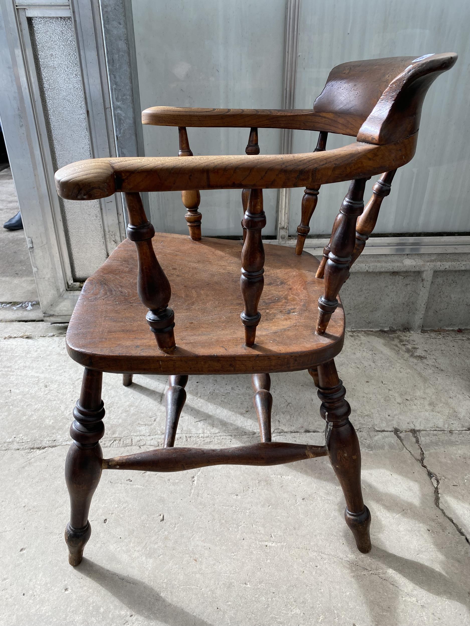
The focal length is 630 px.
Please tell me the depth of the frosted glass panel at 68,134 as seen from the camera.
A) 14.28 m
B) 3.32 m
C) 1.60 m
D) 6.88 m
C)

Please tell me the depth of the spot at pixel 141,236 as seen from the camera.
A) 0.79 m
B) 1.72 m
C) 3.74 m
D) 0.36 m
A)

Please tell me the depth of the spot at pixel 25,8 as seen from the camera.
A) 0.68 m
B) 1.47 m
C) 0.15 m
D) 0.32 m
B)

